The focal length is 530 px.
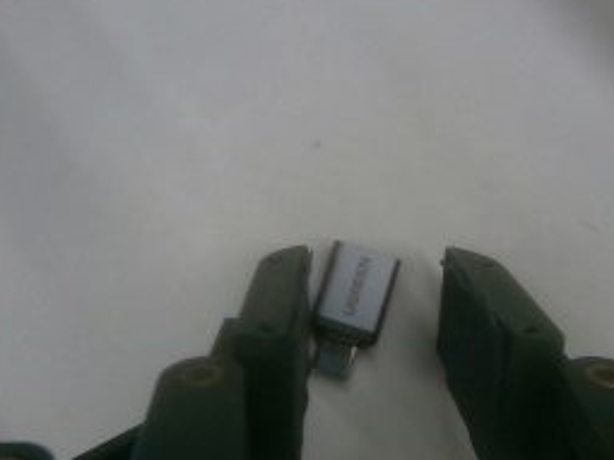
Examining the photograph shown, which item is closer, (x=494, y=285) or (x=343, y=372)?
(x=494, y=285)

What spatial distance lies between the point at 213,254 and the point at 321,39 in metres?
0.058

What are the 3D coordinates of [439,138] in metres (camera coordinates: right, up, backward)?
(0.031, 0.021, -0.121)

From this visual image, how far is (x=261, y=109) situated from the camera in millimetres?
124

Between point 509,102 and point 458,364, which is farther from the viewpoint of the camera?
point 509,102

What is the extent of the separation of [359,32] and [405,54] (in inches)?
0.48

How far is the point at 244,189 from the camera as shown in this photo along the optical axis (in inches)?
4.73

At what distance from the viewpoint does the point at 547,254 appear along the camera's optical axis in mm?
114

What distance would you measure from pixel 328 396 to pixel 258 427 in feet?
0.142

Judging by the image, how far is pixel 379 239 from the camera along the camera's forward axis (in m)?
0.116

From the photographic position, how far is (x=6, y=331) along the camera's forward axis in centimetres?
11.5

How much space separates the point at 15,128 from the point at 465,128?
105 mm

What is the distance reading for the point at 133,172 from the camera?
0.400ft

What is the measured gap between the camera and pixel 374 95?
0.124m

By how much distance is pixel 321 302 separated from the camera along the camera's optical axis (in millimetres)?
91

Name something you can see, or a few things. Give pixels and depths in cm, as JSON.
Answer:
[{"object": "small grey USB adapter", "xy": [357, 292], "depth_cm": 9.3}]

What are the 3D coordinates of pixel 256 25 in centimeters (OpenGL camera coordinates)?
(-1.2, 4.9, -12.9)
